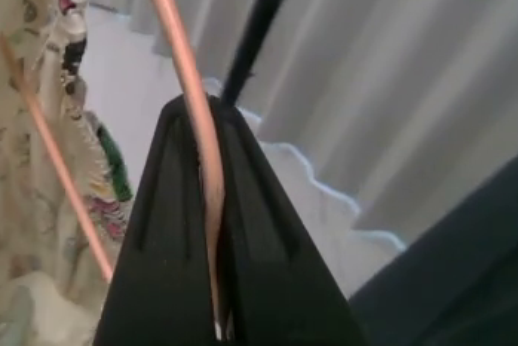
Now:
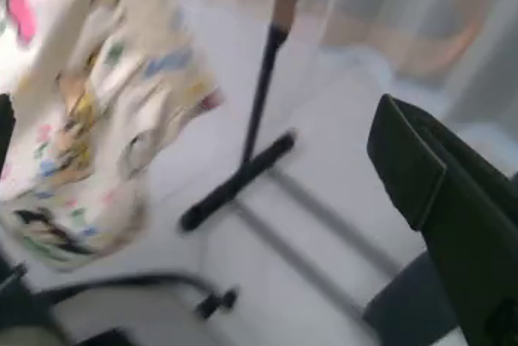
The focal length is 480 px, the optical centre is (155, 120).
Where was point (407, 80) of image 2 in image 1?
[326, 184]
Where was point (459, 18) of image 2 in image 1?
[375, 135]
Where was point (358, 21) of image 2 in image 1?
[289, 123]
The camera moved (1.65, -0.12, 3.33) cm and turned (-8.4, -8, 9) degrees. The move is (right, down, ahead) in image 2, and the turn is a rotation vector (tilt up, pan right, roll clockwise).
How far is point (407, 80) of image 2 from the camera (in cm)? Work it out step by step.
Match in image 1: (326, 184)
Lens distortion: small
Corrected for the turn = (326, 184) rotated by (8.4, 8, -9) degrees = (408, 81)
Parallax in x = 408 − 407 = 1 px, too small to triangulate
Depth ≈ 140.1 cm
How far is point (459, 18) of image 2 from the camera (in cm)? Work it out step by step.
Match in image 1: (375, 135)
Lens distortion: too large to triangulate
Depth ≈ 120.0 cm
